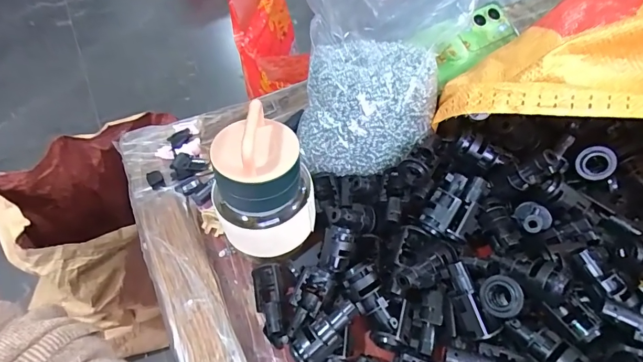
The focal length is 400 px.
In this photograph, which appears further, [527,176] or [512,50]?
[512,50]

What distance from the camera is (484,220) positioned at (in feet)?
1.039

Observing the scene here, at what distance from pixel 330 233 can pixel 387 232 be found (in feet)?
0.168

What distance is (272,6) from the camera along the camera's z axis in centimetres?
69.8

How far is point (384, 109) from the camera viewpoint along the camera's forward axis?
12.62 inches

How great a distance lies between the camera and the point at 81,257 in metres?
0.542

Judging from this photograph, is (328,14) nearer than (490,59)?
Yes

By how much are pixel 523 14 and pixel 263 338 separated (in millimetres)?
460

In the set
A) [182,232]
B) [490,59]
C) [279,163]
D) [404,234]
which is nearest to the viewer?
[279,163]

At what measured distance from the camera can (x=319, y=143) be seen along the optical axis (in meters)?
0.345

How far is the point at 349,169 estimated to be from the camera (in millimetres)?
353

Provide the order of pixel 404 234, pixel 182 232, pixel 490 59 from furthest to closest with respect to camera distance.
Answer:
pixel 490 59 → pixel 182 232 → pixel 404 234

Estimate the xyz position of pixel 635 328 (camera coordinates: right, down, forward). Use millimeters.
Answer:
(193, 91, 243)

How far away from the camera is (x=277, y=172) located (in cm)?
25.9

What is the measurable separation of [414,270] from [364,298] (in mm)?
40

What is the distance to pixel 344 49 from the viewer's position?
355 mm

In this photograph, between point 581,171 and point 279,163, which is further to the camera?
point 581,171

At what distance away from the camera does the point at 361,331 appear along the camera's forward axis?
0.304 metres

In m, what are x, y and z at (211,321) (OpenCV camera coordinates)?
(-0.083, 0.106, 0.297)

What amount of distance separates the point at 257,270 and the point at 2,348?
0.163m

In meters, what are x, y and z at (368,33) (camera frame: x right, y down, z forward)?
(0.042, -0.129, 0.348)

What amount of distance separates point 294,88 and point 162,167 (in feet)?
0.511

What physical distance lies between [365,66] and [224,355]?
0.250 m
